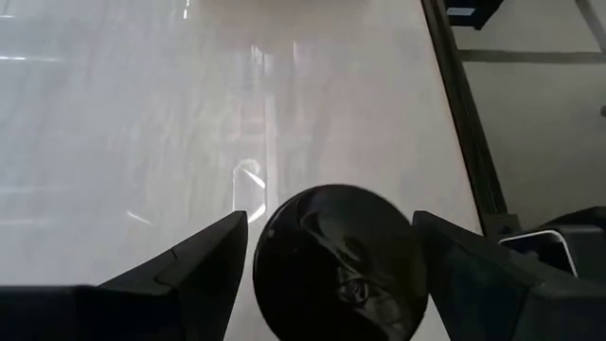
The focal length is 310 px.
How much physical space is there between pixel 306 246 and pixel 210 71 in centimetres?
18.1

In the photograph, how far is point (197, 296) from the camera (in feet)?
0.219

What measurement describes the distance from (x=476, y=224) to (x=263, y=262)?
0.167 metres

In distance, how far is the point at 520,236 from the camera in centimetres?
17.3

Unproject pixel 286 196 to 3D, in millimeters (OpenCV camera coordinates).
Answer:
(-12, 15, 198)

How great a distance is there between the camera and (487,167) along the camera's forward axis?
219 millimetres

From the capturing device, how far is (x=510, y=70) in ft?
4.688

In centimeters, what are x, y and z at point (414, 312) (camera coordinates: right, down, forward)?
(3.2, 4.1, 8.9)

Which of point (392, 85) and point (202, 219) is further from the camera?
point (392, 85)

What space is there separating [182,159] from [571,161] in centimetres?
159.1

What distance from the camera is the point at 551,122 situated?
133.1 centimetres

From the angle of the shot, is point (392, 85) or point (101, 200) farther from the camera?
point (392, 85)

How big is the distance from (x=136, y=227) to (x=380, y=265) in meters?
0.151

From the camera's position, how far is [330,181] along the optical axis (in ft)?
0.673

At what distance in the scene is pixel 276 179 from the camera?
20.2 cm

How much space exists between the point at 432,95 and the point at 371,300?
20.0 centimetres

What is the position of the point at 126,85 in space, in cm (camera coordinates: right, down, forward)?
(-12.7, -6.3, 21.7)

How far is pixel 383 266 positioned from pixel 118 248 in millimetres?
156

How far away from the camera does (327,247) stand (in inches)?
3.72

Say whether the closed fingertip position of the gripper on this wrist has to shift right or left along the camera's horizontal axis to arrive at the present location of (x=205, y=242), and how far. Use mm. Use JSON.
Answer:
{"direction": "left", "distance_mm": 36}

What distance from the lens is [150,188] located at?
191mm

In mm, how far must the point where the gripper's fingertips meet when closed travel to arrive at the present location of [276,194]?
93

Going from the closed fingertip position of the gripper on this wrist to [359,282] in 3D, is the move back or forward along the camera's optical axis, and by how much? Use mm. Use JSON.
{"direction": "back", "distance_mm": 19}

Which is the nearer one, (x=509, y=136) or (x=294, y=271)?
(x=294, y=271)

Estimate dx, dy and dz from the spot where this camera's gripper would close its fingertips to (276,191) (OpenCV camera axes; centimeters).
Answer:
(-2.8, -0.7, 8.9)

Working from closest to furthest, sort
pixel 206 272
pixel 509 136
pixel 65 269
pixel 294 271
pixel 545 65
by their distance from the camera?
pixel 206 272
pixel 294 271
pixel 65 269
pixel 509 136
pixel 545 65

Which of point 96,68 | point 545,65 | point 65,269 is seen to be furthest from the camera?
point 545,65
